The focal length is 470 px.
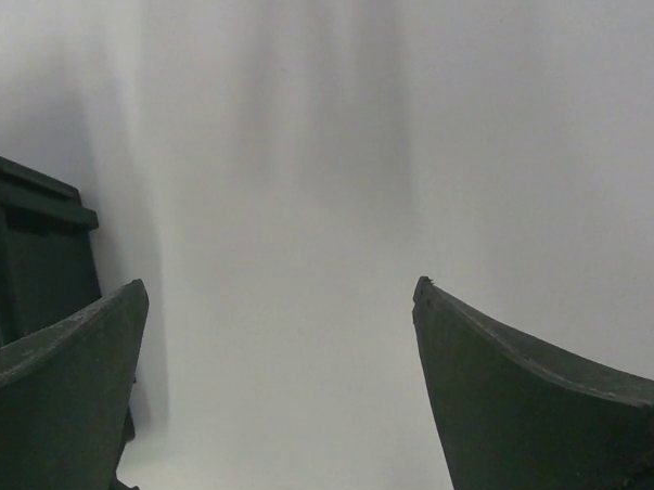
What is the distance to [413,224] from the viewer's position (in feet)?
0.738

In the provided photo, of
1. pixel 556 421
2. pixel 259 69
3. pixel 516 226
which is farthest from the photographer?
pixel 259 69

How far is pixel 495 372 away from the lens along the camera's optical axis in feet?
0.314

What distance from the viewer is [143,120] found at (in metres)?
0.255

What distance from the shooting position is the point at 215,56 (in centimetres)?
25.4

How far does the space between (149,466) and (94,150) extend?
0.175 m

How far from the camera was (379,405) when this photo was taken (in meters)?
0.216

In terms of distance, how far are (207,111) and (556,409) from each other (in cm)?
22.4

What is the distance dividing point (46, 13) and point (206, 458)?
0.284 m

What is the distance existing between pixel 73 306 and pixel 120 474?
0.091 m

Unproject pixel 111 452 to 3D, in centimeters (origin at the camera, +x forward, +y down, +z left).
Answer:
(11.3, 5.2, 5.5)

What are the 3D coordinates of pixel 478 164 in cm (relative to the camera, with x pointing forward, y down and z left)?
(22.4, -3.8, -7.0)

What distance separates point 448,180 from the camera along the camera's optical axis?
22.5cm

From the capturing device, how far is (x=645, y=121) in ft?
0.711

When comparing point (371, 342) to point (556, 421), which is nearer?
point (556, 421)

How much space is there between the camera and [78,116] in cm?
26.3

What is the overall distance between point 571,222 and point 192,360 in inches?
7.43

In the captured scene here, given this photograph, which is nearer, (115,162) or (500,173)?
(500,173)

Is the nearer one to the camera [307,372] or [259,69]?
[307,372]

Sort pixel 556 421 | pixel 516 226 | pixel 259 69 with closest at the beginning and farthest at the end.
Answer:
pixel 556 421, pixel 516 226, pixel 259 69

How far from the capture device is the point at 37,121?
26.7 cm

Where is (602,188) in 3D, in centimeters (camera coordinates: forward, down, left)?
(21.5, -2.5, -12.0)
